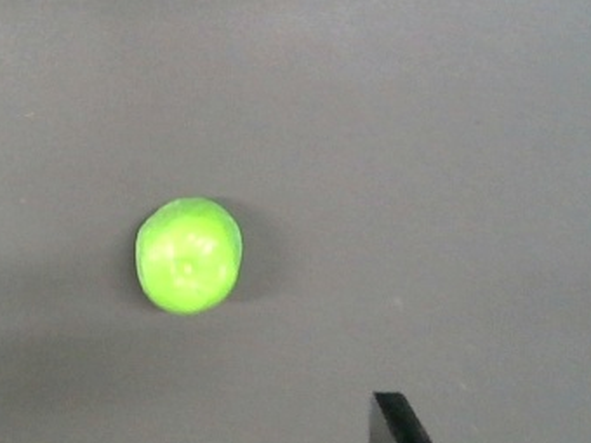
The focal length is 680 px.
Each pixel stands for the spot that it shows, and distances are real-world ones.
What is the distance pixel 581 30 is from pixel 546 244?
15.7 centimetres

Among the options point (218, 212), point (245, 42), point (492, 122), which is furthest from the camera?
point (492, 122)

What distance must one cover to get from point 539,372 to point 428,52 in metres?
0.260

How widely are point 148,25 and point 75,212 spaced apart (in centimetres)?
14.5

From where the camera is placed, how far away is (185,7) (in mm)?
458

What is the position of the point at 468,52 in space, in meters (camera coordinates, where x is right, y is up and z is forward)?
(0.122, 0.121, 0.493)

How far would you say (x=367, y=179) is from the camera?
1.645 ft

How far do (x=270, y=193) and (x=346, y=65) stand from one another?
10.7 cm

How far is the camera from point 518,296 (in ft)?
1.760

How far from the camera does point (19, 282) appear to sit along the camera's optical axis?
47.9cm

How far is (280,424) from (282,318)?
8.5cm

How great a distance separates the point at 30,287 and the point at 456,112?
1.105 feet

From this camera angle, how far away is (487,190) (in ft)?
1.693

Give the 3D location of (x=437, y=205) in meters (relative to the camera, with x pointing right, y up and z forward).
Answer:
(0.102, 0.012, 0.513)

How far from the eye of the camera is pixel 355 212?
505 millimetres

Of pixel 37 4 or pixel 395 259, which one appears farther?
pixel 395 259

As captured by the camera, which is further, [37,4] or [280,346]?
[280,346]

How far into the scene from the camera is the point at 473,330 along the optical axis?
21.15 inches

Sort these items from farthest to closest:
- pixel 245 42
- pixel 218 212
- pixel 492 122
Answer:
pixel 492 122, pixel 245 42, pixel 218 212

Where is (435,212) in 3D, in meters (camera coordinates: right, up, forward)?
(0.101, 0.007, 0.514)

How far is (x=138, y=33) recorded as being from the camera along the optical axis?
45.6 cm

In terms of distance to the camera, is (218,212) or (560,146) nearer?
(218,212)

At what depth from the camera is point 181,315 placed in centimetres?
50.3
